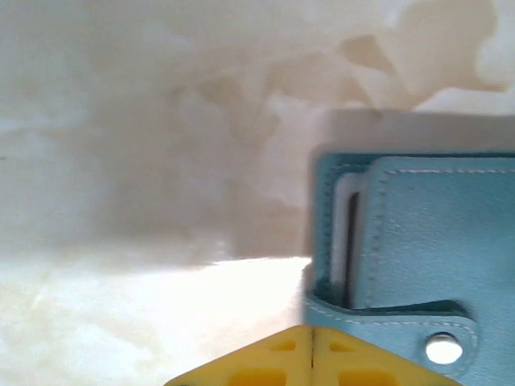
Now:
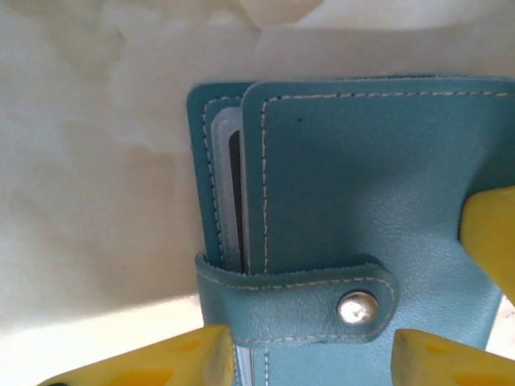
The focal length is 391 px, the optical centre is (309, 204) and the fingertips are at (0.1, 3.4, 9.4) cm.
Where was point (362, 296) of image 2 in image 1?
[447, 339]
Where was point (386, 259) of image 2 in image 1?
[470, 308]
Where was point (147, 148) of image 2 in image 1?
[282, 201]
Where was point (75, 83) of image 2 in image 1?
[239, 151]
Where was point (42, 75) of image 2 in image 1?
[218, 145]
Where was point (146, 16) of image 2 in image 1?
[297, 104]
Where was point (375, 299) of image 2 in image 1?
[458, 343]
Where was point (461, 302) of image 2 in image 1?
out of view
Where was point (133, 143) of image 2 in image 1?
[272, 197]
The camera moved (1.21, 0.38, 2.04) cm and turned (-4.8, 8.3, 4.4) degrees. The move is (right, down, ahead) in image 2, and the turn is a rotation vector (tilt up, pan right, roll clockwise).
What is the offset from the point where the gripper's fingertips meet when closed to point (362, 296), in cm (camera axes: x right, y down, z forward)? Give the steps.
In image 1: (447, 339)
Lens distortion: small
Without the rotation = (447, 339) rotated by (4.8, -8.3, -4.4) degrees = (392, 291)
Parallax in x = 392 − 362 = 30 px
Pixels from centre = 392 − 309 = 83 px
Depth = (focal length × move right − pixels from centre × move ahead) / parallax = (391 × 1.21 − 83 × 2.04) / 30 = (473.11 − 169.32) / 30 = 303.79 / 30 = 10.1 cm
Right of the camera = (x − centre x) × depth / focal length = (362 − 309) × 10.1 / 391 = 1.4 cm
Down from the camera = (y − centre y) × depth / focal length = (296 − 204) × 10.1 / 391 = 2.4 cm
Offset = (right, down, depth) − fingertips = (1.4, 2.4, 10.1) − (0.1, 3.4, 9.4) = (1.3, -1.0, 0.7) cm
If I closed now, would that point be between the fingertips? maybe
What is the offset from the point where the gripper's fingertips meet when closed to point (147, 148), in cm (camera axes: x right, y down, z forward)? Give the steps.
In image 1: (282, 201)
Lens distortion: small
Without the rotation = (282, 201) rotated by (4.8, -8.3, -4.4) degrees = (222, 172)
Parallax in x = 222 − 147 = 75 px
Pixels from centre = 222 − 309 = -87 px
Depth = (focal length × move right − pixels from centre × move ahead) / parallax = (391 × 1.21 − (-87) × 2.04) / 75 = (473.11 − (-177.48)) / 75 = 650.59 / 75 = 8.7 cm
Right of the camera = (x − centre x) × depth / focal length = (147 − 309) × 8.7 / 391 = -3.6 cm
Down from the camera = (y − centre y) × depth / focal length = (148 − 204) × 8.7 / 391 = -1.2 cm
Offset = (right, down, depth) − fingertips = (-3.6, -1.2, 8.7) − (0.1, 3.4, 9.4) = (-3.7, -4.6, -0.7) cm
If I closed now, would that point be between the fingertips? no
